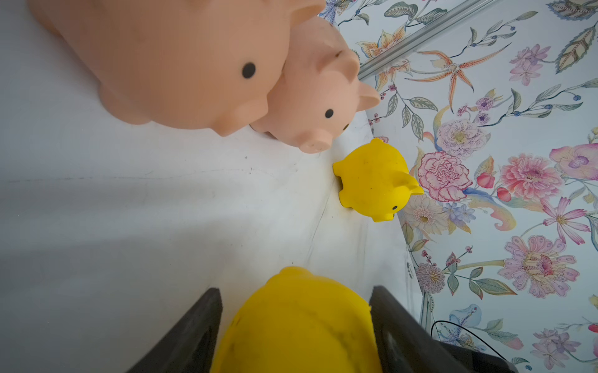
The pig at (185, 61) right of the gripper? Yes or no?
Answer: no
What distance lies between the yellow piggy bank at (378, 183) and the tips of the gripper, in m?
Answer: approx 0.233 m
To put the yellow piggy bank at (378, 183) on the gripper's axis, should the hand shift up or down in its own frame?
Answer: It's down in the gripper's frame.
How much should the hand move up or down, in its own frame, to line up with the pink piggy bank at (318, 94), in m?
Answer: It's 0.072 m up.
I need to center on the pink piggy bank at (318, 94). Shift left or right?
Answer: Right for the pink piggy bank at (318, 94).
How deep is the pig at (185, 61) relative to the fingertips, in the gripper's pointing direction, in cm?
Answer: About 2.8 cm.
